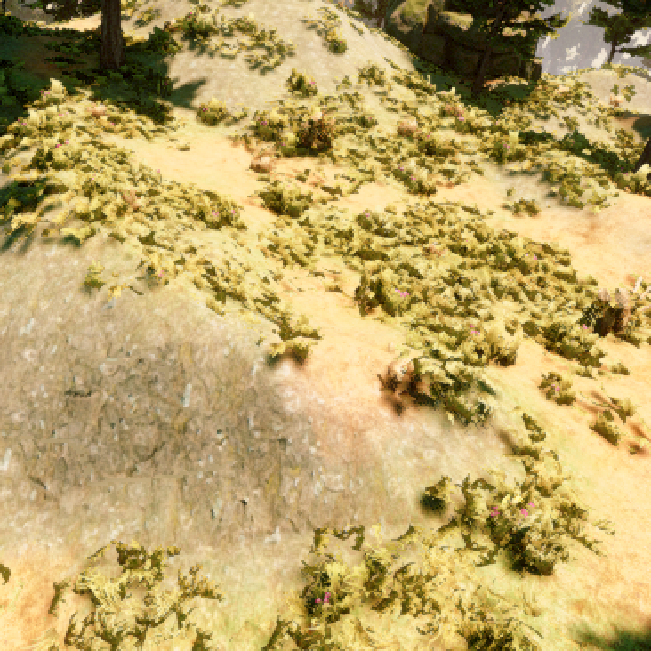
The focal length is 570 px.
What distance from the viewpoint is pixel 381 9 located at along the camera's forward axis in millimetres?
33175

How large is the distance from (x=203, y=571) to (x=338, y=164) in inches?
307

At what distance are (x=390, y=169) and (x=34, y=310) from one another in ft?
24.0

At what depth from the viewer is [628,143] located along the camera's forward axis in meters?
16.9

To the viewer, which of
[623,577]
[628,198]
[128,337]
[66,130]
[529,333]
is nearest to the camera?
[623,577]

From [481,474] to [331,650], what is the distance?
79.3 inches

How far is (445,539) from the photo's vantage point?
5395 mm

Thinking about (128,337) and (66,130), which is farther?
(66,130)

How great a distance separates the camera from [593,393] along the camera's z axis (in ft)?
22.1

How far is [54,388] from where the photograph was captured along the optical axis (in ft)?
19.1

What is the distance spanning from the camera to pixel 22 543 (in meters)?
5.63

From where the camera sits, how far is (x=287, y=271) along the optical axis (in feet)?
25.3

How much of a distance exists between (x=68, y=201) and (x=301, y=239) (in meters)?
3.38

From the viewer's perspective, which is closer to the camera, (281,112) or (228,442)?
(228,442)

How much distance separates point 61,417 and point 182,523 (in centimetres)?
165

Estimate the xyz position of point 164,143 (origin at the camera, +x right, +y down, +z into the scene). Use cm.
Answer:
(-314, -355, 1037)

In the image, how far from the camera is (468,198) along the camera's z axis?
431 inches

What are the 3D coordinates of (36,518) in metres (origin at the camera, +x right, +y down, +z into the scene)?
(-2.89, 1.87, 5.75)

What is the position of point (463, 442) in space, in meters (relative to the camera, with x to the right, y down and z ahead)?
(1.27, 1.05, 5.90)

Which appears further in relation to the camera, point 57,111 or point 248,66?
point 248,66

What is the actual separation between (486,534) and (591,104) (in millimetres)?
16591

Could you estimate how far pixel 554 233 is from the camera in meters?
10.3

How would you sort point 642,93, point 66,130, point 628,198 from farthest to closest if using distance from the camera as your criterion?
point 642,93, point 628,198, point 66,130
